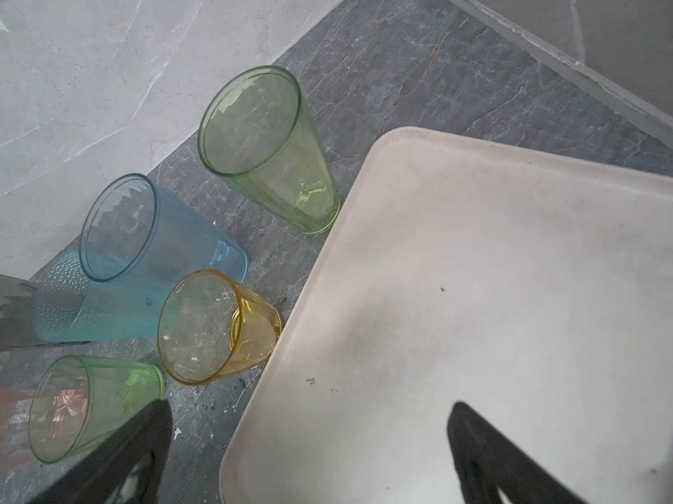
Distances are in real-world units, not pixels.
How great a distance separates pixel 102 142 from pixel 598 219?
1.870 feet

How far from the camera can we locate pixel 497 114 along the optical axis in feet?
0.933

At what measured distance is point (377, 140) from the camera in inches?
12.48

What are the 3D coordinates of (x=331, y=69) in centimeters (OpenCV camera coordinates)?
(-0.8, -22.0, 36.6)

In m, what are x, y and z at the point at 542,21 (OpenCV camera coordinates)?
(0.222, -0.234, 0.330)

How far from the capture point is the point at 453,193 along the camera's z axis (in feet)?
0.901

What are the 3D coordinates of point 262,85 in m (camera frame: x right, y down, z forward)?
(-0.056, -0.116, 0.207)

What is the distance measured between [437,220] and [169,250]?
23.1cm

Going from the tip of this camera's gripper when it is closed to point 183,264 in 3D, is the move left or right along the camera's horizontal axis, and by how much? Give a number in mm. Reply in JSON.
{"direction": "left", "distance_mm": 118}

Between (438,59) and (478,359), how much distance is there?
290mm

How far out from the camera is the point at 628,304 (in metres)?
0.219

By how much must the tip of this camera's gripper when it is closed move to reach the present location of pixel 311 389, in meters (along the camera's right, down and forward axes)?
(-0.016, 0.067, 0.164)

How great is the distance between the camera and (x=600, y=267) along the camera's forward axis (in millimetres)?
229

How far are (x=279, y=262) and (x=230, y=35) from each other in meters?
0.299

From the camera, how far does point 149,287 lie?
0.718ft

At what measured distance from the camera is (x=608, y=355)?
214mm

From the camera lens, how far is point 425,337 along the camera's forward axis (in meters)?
0.246

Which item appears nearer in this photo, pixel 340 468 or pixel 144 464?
pixel 144 464

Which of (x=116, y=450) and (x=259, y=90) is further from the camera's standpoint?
(x=259, y=90)

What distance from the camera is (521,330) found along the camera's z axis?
0.759 ft

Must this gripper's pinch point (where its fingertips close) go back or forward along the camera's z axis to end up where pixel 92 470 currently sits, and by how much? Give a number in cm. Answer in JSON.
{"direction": "back", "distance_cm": 3.4}

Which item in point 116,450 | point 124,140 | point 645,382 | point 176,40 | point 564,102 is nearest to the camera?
point 116,450

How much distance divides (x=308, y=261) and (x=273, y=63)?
0.950 ft

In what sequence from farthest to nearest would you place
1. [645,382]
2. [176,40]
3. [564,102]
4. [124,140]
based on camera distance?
[124,140] → [176,40] → [564,102] → [645,382]

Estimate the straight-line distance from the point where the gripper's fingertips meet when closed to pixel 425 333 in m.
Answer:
0.173

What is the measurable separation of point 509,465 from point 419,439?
0.593ft

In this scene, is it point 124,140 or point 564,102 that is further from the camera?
point 124,140
